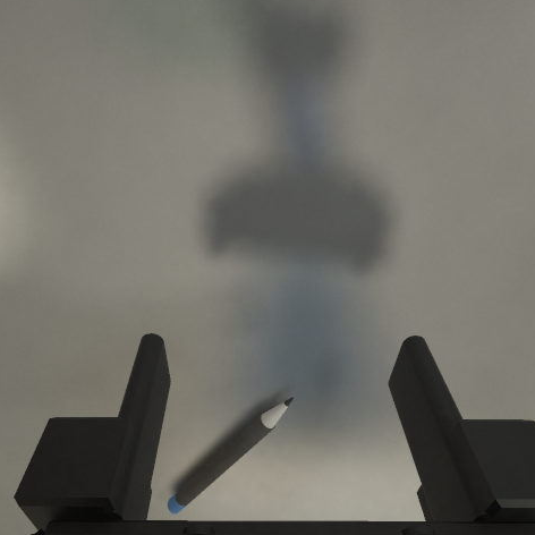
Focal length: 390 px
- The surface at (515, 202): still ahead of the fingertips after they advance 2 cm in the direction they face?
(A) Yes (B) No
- A
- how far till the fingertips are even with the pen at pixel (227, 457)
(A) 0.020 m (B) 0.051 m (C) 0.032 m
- A
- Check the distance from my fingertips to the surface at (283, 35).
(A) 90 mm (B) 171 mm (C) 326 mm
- A
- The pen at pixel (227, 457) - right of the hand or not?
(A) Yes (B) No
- B
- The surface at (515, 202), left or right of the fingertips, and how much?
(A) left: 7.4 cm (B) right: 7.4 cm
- B
